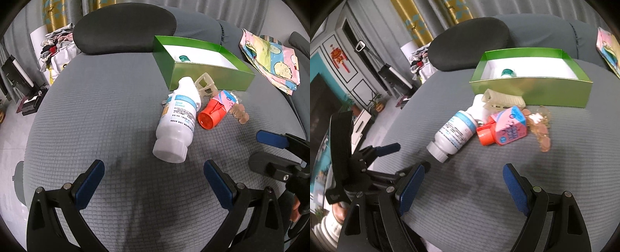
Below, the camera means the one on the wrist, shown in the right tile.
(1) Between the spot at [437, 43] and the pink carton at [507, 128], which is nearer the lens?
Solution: The pink carton at [507, 128].
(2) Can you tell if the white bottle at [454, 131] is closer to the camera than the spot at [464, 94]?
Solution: Yes.
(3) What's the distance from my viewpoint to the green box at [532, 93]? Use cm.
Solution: 19.3cm.
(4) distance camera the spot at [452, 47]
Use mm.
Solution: 401mm.
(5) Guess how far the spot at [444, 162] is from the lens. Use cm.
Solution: 21.4cm.
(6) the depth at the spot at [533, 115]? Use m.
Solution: 0.168m.
